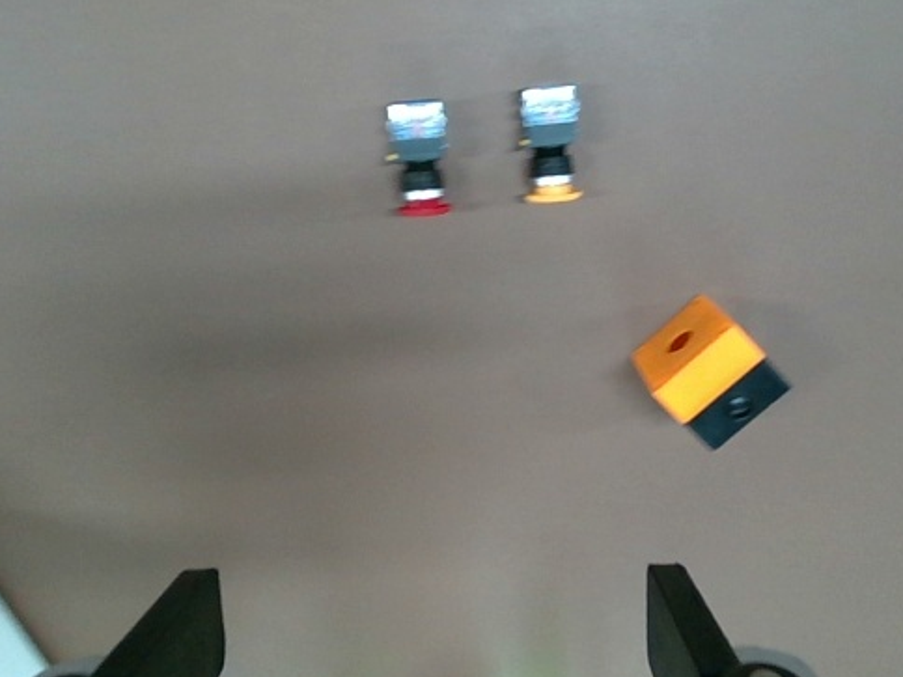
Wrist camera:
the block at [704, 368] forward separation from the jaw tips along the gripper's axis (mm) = 322
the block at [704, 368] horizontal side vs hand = right
